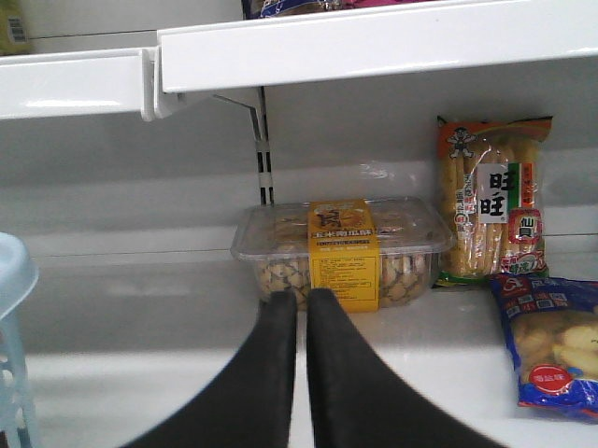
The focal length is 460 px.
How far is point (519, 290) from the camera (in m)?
0.49
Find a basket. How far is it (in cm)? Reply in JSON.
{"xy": [10, 281], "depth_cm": 23.1}
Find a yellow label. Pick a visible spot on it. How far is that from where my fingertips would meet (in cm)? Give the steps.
Where the fingertips would meet: pixel (301, 325), depth ≈ 12.0 cm
Yellow label: pixel (341, 246), depth ≈ 47.9 cm
Forward = object depth - fingertip depth = 47.9 - 12.0 = 35.9 cm
Right of the fingertips ≈ 4.2 cm
Down from the fingertips ≈ 0.8 cm
Distance = √(forward² + right² + down²) = √(35.9² + 4.2² + 0.8²) = 36.2 cm
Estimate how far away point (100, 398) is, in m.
0.43
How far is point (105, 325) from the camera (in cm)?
54.1
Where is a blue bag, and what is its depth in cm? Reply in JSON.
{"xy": [556, 341], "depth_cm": 40.3}
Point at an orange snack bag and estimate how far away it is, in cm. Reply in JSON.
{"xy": [491, 196], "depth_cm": 54.2}
